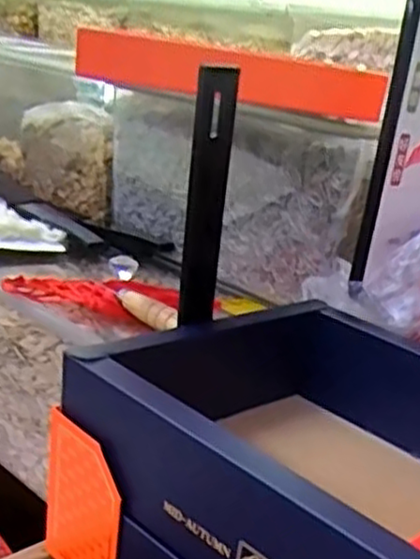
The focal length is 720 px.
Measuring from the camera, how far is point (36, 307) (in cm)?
69.7

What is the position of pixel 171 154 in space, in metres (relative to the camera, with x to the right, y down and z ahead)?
(-0.045, -0.138, 0.876)

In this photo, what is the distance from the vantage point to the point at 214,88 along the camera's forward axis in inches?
19.19

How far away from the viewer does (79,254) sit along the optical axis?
894 mm

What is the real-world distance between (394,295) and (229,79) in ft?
0.714

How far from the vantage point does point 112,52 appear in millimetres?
663

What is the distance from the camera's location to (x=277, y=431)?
561 millimetres

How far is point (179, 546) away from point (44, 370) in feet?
1.013

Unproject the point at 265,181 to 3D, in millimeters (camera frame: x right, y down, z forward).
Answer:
(57, -97, 789)

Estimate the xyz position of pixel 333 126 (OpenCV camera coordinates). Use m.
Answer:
(0.117, -0.139, 0.737)

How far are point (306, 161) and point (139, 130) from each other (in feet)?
0.940

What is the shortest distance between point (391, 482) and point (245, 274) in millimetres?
349

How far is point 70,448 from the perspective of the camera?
454 millimetres

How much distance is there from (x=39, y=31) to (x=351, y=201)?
1085mm

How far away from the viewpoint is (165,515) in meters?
0.400

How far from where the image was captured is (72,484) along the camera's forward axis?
460 mm

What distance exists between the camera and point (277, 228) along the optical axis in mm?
780

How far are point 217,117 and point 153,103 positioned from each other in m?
0.433
